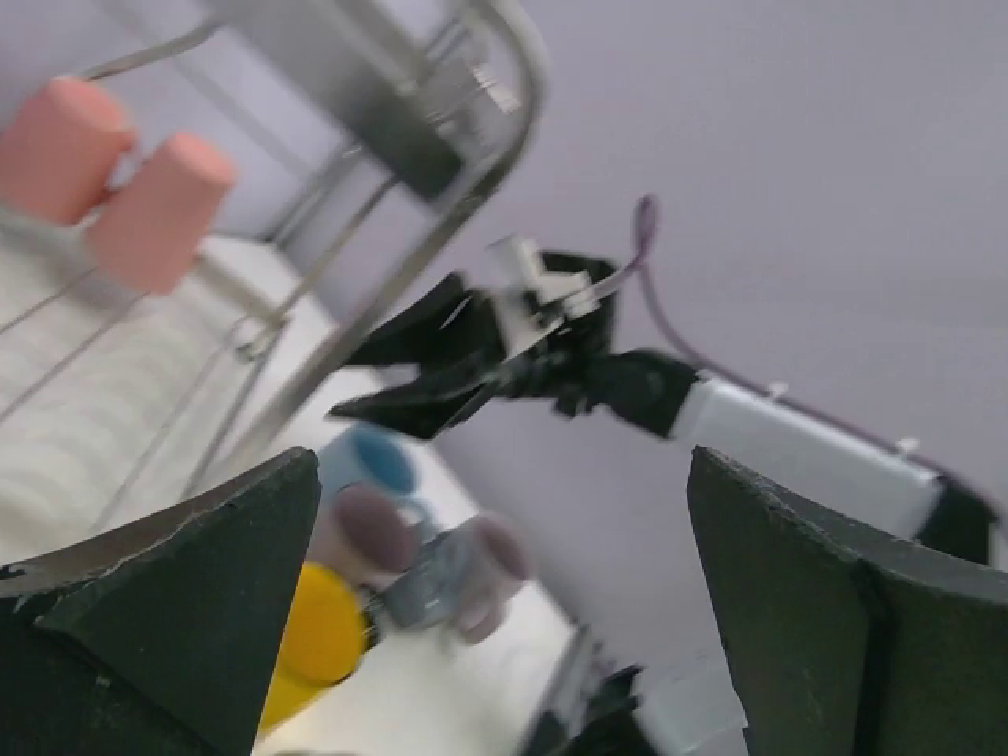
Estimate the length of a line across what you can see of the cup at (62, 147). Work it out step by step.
Real size ≈ 12.1 cm
Endpoints: (25, 213), (98, 86)
Size in the image = √((98 - 25)² + (213 - 86)²) = 146 px
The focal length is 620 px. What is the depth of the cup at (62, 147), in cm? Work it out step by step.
Distance from the camera = focal length · real size / size in the image = 620 · 12.1 / 146 = 51.4 cm
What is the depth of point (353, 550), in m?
0.474
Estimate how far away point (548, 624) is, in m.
0.780
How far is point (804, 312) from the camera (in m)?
0.734
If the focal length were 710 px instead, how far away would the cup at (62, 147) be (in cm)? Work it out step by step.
Distance from the camera = focal length · real size / size in the image = 710 · 12.1 / 146 = 58.8 cm
